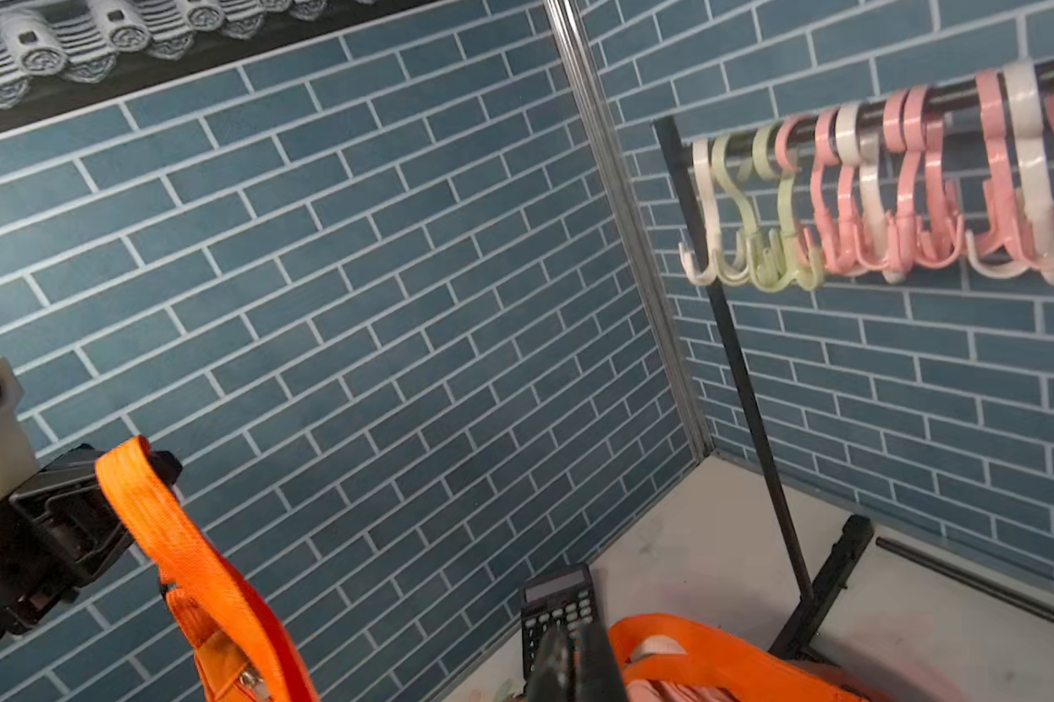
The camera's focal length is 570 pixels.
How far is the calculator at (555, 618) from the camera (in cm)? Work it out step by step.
Real span ≈ 11.8 cm
Edges: (522, 627), (598, 608)
Span in the image = sqrt((598 - 522)^2 + (627 - 608)^2) = 78 px
Depth = focal length * real span / span in the image = 570 * 11.8 / 78 = 86.2 cm
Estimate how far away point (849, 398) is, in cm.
79.0
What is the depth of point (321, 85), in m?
0.717
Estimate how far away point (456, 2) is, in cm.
79.6
